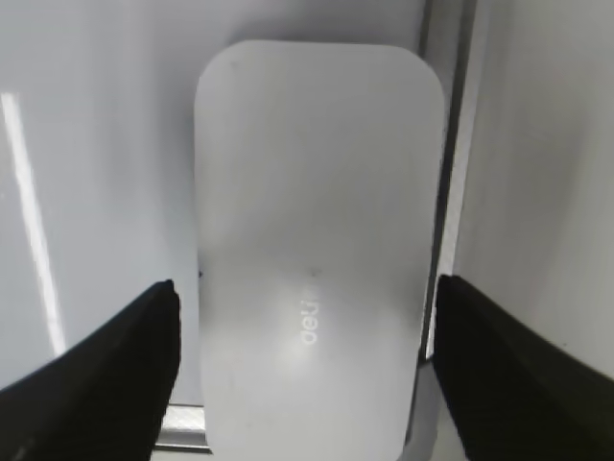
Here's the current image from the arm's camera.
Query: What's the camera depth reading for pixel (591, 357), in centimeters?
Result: 17.8
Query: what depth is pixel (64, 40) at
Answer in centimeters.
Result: 14.5
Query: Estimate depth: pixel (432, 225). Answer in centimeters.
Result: 12.9
